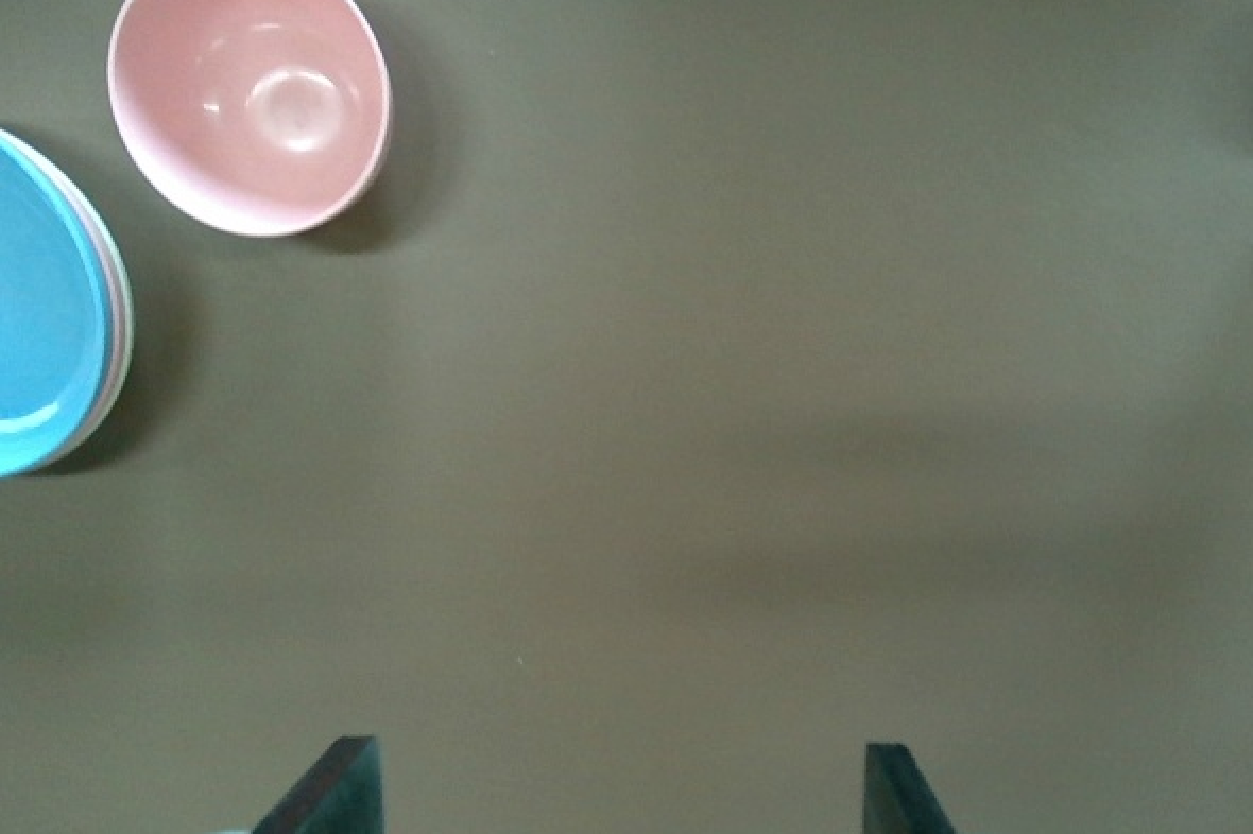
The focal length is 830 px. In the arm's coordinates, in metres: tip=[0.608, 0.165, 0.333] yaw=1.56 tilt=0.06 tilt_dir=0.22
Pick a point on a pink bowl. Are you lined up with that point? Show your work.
Pink bowl: at (247, 68)
Spot straight below the gripper: (653, 464)
Error right in the image: about -0.212 m
Error up in the image: about 0.222 m
Image right, in the arm's axes = (cos(yaw), sin(yaw)) = (cos(1.56), sin(1.56)) = (0.011, 1.000)
Image up, in the arm's axes = (-sin(yaw), cos(yaw)) = (-1.000, 0.011)
Move = error right * image right + error up * image up = -0.212 * (0.011, 1.000) + 0.222 * (-1.000, 0.011) = (-0.224, -0.210) m
Target = tip + move = (0.608, 0.165) + (-0.224, -0.210) = (0.384, -0.045) m
Distance to move = sqrt((-0.224)^2 + (-0.210)^2) = 0.307 m
Lined up (within 0.02 m)? 0.307 >= 0.02, so no
